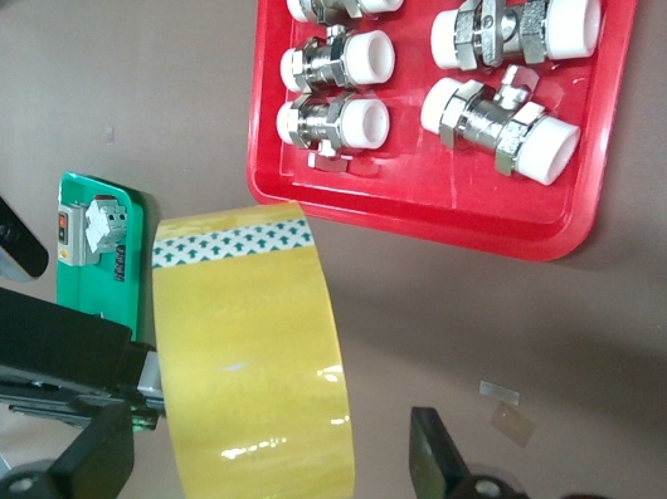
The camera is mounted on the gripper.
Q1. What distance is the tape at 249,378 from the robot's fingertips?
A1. 1.1 inches

